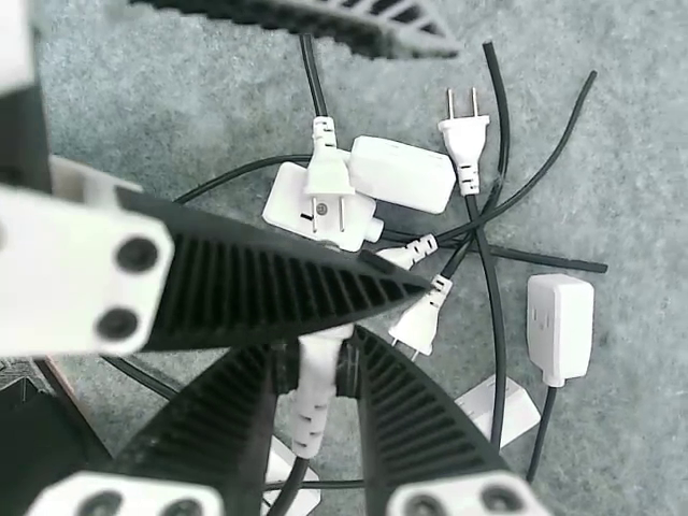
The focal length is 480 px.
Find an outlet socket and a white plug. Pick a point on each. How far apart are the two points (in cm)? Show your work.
Outlet socket: pixel (559, 312), depth ≈ 23.5 cm
White plug: pixel (316, 391), depth ≈ 12.8 cm
Gap across the image ≈ 11.0 cm
Depth gap = 23.5 − 12.8 = 10.7 cm
Distance = √(gap across the image² + depth gap²) = √(11.0² + 10.7²) = 15.3 cm
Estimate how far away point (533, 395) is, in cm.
26.6
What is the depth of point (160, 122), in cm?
23.6
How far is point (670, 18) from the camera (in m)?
0.253
